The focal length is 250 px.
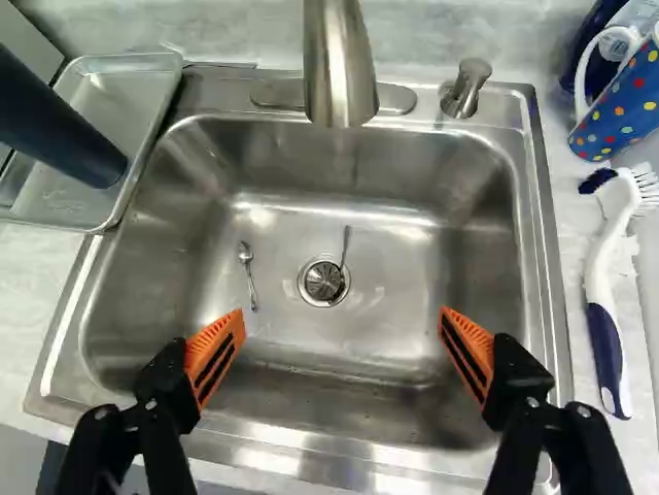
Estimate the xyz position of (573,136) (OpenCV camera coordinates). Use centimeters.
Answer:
(32.4, -16.7, 33.1)

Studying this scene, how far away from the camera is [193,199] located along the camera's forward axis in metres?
0.482

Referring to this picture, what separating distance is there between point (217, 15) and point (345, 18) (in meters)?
0.364

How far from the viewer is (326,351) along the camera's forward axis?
0.463 meters

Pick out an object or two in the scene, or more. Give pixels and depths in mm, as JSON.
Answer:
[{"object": "sink", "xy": [391, 259], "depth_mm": 509}, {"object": "tray", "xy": [123, 95], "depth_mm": 417}]

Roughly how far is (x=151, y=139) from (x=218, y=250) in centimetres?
23.0

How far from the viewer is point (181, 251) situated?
45.2cm

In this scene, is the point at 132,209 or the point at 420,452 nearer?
the point at 420,452

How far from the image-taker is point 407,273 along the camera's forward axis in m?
0.496

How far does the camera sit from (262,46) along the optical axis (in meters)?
0.399

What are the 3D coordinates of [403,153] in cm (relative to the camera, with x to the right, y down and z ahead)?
(10.7, -17.3, 40.8)

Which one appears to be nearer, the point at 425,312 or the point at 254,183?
the point at 425,312

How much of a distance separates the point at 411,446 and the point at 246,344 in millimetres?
335

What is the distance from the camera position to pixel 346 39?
0.148m

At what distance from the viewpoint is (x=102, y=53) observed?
0.429 metres

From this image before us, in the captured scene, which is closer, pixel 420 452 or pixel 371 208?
pixel 420 452

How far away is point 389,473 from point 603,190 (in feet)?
1.398

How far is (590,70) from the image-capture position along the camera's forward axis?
11.57 inches
